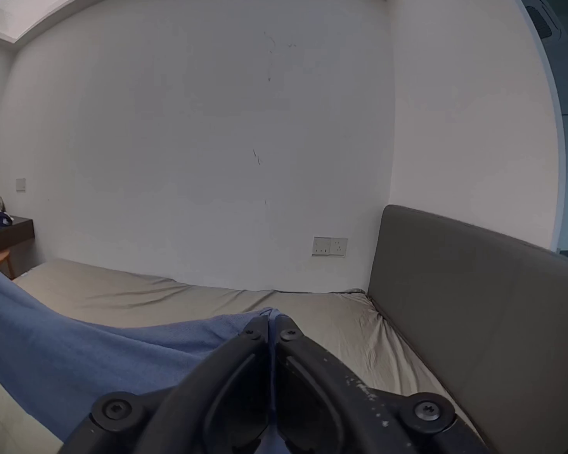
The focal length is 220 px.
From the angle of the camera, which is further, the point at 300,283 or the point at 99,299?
the point at 300,283

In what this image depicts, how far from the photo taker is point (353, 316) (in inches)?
35.91

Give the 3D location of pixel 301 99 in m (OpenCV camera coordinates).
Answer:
(0.085, -0.592, 0.909)

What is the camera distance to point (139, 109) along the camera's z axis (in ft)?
2.75

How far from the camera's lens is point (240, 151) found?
3.085 ft

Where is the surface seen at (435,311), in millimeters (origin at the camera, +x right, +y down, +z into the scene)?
(505, 283, 590)

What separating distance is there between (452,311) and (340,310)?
52.7 cm

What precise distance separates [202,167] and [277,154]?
34.8 cm

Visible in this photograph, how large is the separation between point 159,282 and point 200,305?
0.29m

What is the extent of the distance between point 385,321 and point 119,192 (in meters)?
1.44

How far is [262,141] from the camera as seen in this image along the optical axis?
0.94 meters

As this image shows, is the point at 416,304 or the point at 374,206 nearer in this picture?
the point at 416,304

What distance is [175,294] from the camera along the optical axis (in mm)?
921

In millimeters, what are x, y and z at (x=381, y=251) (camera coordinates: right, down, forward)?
(478, 120, 1005)

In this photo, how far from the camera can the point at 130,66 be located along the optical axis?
2.529ft

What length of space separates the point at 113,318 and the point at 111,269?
0.48 meters

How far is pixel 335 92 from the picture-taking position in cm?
91.1

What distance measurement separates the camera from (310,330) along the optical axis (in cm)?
80.0

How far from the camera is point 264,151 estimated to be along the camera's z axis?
0.95 metres

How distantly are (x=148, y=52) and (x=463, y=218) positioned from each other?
1593mm

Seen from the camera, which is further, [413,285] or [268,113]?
[268,113]
